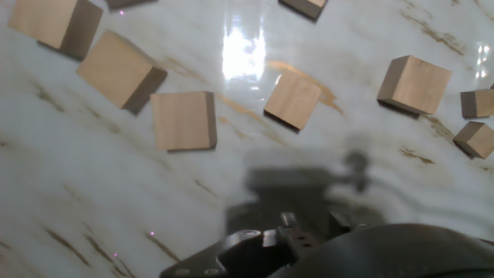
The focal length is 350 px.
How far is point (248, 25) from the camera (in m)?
0.416
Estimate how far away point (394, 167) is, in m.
0.432
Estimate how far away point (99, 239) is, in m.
0.444
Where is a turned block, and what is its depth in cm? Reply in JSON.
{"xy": [59, 22], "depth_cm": 36.1}
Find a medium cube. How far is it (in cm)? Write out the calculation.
Pixel: (294, 99)
Edges: (283, 120), (304, 78)
Apparent size = √((304 − 283)² + (120 − 78)²) = 47 px
Actual size ≈ 5.0 cm
Distance from the camera = focal length × actual size ÷ apparent size = 350 × 5.0 ÷ 47 = 37.2 cm
